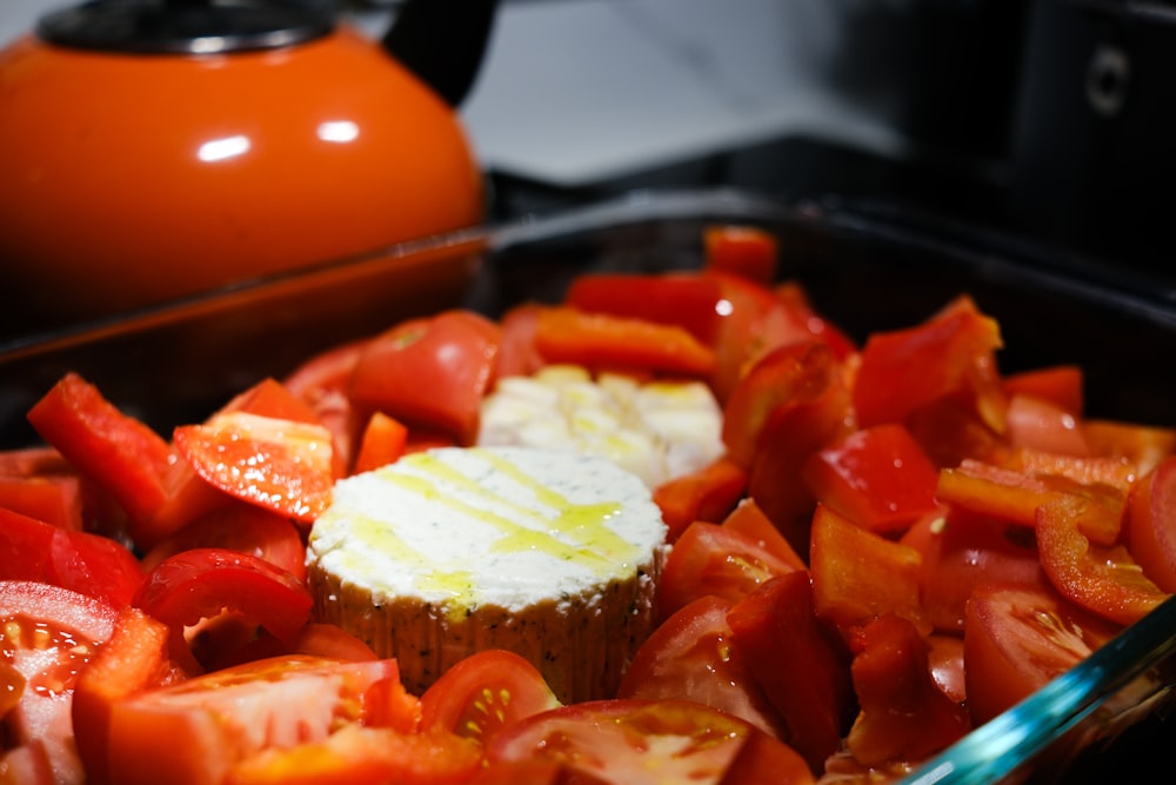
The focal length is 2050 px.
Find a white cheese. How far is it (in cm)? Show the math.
Location: (488, 529)
Endpoints: (312, 536), (661, 521)
Apparent size = sqrt((661 - 312)^2 + (536 - 521)^2) = 349 px
Actual size: about 7.7 cm
Depth = focal length * actual size / apparent size = 2050 * 7.7 / 349 = 45.2 cm
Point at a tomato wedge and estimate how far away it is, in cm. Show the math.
Location: (224, 591)
Endpoints: (144, 581), (311, 600)
Apparent size = sqrt((311 - 144)^2 + (600 - 581)^2) = 168 px
Actual size: about 3.4 cm
Depth = focal length * actual size / apparent size = 2050 * 3.4 / 168 = 41.5 cm
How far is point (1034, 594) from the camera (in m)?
0.417
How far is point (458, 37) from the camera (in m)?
0.597
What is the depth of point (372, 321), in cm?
56.2
